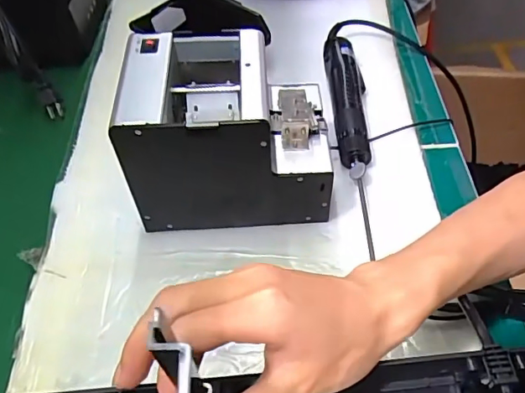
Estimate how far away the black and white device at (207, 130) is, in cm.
46.8
